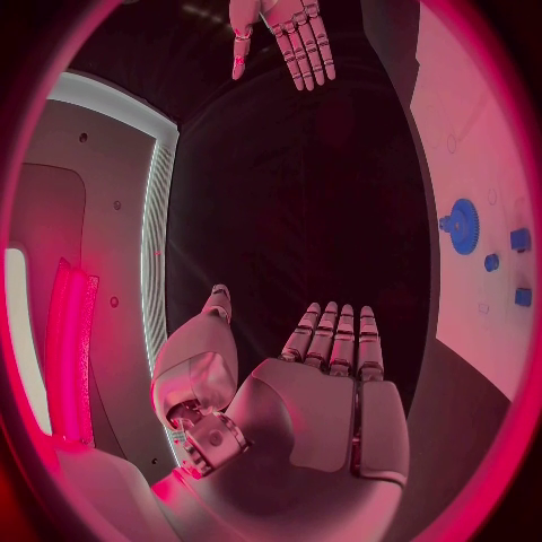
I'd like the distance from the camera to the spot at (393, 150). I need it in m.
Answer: 0.383
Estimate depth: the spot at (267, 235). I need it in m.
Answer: 0.639
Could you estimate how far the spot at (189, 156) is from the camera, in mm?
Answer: 1039
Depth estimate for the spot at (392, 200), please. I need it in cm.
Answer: 39.9
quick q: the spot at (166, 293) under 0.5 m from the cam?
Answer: no
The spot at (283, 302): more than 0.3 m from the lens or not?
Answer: yes
